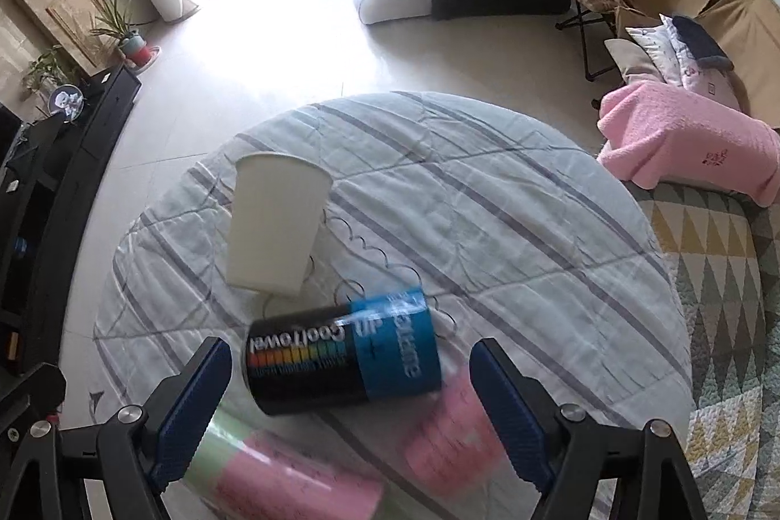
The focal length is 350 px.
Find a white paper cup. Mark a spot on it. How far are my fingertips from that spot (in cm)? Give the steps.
Where the fingertips would meet: at (351, 347), depth ≈ 12.9 cm
White paper cup: at (275, 225), depth ≈ 22.4 cm
Forward = object depth - fingertip depth = 22.4 - 12.9 = 9.5 cm
Right of the fingertips ≈ -4.9 cm
Down from the fingertips ≈ -5.3 cm
Total distance = √(forward² + right² + down²) = √(9.5² + (-4.9)² + (-5.3)²) = 11.9 cm
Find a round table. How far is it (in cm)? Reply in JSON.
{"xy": [525, 230], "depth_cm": 24.1}
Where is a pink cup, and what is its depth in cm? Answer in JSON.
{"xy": [448, 440], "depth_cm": 16.0}
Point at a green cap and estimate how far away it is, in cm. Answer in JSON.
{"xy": [282, 481], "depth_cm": 16.0}
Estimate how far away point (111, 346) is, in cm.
26.7
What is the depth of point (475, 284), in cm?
23.5
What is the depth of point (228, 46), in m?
1.53
